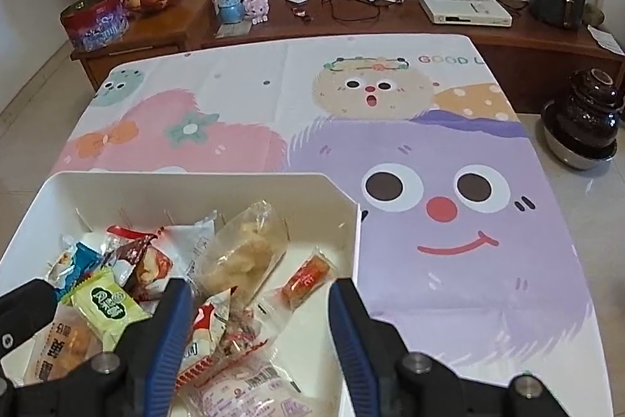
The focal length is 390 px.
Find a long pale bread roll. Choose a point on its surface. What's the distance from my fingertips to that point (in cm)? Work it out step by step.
Where the fingertips would meet: pixel (262, 294), depth ≈ 12.9 cm
Long pale bread roll: pixel (245, 252), depth ≈ 31.3 cm
Ahead = object depth − fingertip depth = 31.3 − 12.9 = 18.4 cm
Right of the fingertips ≈ -1.2 cm
Down from the fingertips ≈ 1.6 cm
Straight-line distance = √(ahead² + right² + down²) = √(18.4² + (-1.2)² + 1.6²) = 18.5 cm
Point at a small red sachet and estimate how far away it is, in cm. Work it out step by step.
Pixel: (306, 277)
Edge pixels: (284, 303), (329, 258)
Apparent size = √((329 − 284)² + (303 − 258)²) = 64 px
Physical size ≈ 5.5 cm
Distance from the camera = focal length × physical size ÷ apparent size = 390 × 5.5 ÷ 64 = 33.5 cm
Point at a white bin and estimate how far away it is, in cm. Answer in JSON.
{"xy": [316, 353], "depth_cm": 29.3}
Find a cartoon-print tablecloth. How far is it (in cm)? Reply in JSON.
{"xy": [449, 258], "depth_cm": 32.6}
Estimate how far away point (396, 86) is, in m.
0.51
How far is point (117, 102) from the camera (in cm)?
61.8
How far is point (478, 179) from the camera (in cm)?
37.7
